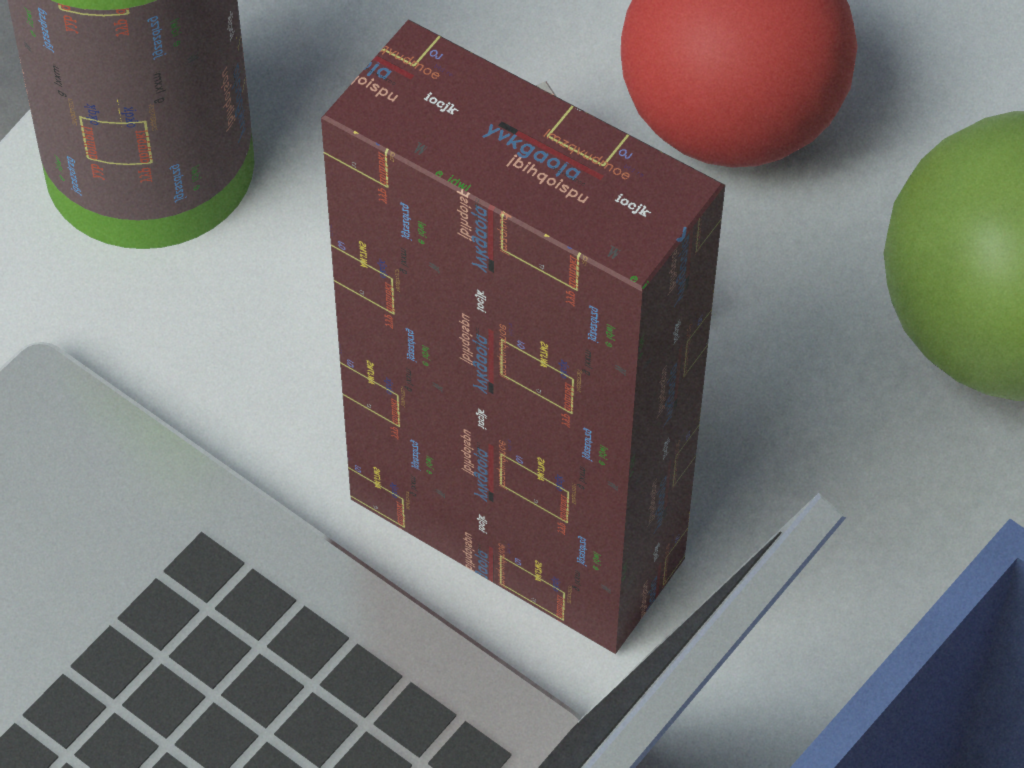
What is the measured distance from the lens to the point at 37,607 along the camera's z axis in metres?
0.83

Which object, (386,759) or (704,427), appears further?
(704,427)

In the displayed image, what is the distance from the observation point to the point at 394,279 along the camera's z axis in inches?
29.58

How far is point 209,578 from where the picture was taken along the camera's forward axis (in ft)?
2.74

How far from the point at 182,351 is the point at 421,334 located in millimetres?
148

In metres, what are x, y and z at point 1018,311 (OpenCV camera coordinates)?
(0.140, -0.020, 0.828)

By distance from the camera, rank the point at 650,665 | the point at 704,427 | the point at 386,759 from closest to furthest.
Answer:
1. the point at 650,665
2. the point at 386,759
3. the point at 704,427

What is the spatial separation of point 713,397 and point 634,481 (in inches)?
4.94

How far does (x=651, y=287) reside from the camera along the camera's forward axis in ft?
2.27

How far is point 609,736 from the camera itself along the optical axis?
617 mm

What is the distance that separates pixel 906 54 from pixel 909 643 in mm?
349

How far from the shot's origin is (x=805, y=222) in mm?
919

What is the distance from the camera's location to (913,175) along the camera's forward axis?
85.9cm

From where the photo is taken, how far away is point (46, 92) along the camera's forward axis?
2.825ft

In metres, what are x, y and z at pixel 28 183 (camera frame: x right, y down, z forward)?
(-0.149, -0.062, 0.925)

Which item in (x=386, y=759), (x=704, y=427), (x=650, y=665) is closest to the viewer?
(x=650, y=665)

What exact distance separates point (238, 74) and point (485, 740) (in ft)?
0.70

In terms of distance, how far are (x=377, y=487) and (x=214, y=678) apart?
73 millimetres

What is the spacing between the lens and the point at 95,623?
0.83m

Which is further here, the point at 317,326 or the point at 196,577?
the point at 317,326

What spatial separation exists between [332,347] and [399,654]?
0.367 feet

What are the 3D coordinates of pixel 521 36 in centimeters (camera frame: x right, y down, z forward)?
(0.3, -11.1, 95.8)

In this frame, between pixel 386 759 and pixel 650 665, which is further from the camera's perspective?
pixel 386 759
